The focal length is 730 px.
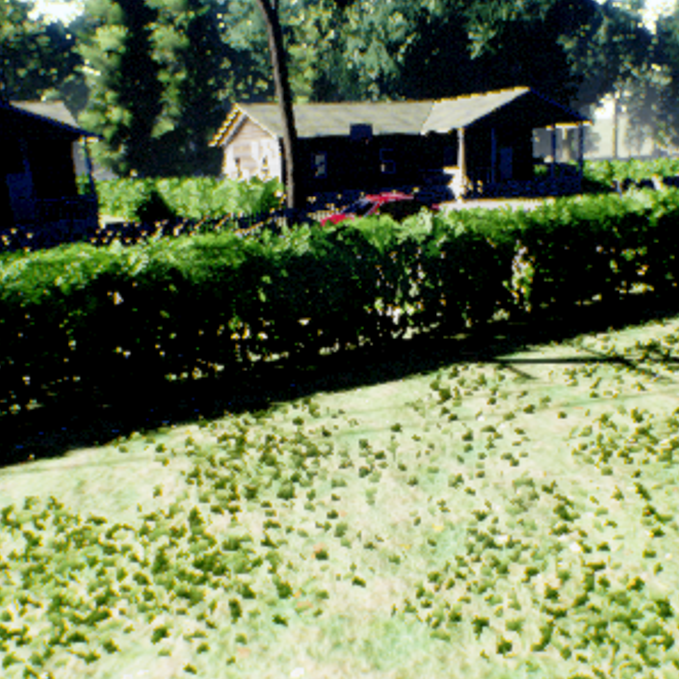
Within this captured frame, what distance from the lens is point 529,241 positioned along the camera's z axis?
12623mm

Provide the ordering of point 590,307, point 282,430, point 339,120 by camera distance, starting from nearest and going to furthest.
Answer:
point 282,430 → point 590,307 → point 339,120

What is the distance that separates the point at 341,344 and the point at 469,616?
6.76 metres

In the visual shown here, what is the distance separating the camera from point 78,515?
6730 mm

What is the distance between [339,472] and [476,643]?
9.76ft

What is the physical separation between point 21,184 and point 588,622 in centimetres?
3693

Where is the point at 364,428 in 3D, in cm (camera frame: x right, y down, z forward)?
(31, 105, 854)

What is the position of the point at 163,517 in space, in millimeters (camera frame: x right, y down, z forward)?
(-1585, 1628, 6698)

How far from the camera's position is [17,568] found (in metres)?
5.99

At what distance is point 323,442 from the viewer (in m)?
8.14

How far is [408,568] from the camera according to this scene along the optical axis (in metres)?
5.55

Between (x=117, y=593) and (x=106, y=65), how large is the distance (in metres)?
74.0

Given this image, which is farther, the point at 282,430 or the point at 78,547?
the point at 282,430

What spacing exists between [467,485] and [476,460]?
1.97 feet

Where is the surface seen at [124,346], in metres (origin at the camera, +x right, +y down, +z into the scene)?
(-2.78, 0.10, 9.73)

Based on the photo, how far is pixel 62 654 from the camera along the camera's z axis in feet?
16.0

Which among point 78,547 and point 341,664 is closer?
point 341,664

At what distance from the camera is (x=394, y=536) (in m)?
6.04

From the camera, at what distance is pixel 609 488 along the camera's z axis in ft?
21.6

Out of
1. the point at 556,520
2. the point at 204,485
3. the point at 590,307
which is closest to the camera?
the point at 556,520

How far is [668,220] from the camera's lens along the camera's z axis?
14.1 metres

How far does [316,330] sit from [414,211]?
16.5 m

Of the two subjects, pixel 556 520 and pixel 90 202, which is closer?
pixel 556 520
